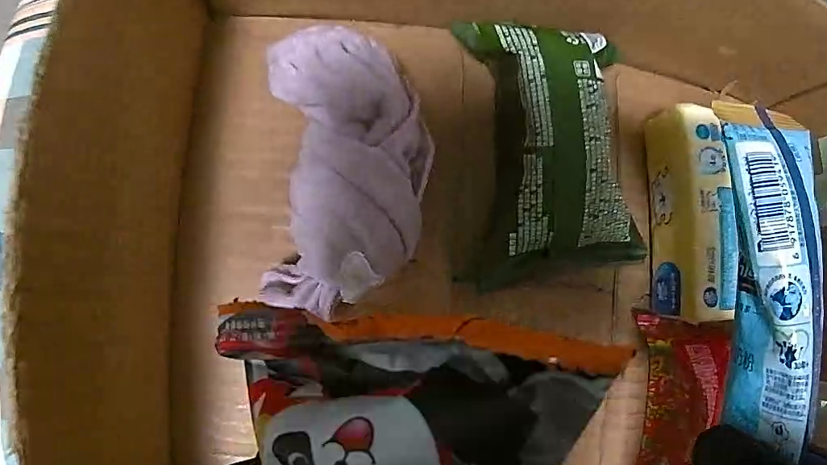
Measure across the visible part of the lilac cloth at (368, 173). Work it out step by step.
Actual size ≈ 4.8 cm
Edge pixels: (293, 171), (427, 175)
Size in pixels = √((427 − 293)² + (175 − 171)²) = 134 px
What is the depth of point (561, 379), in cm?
7.6
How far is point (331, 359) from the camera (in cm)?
8.0
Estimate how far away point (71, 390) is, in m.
0.12
